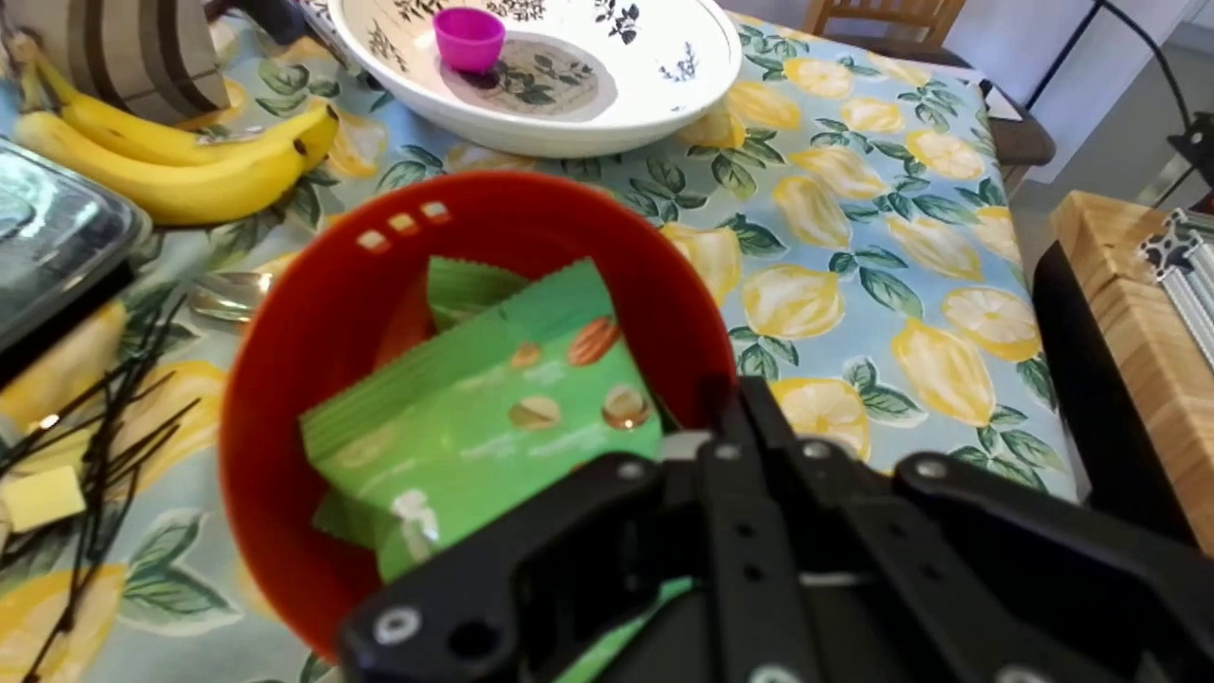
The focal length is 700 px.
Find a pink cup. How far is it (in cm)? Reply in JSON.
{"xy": [470, 39], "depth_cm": 59.0}
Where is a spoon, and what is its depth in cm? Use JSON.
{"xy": [229, 293], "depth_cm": 39.0}
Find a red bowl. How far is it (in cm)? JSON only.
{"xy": [285, 456], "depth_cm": 15.8}
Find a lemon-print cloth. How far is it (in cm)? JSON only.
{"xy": [844, 275], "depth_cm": 53.0}
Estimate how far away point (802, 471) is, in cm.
12.2
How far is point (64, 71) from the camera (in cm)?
42.4
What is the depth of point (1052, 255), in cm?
56.2
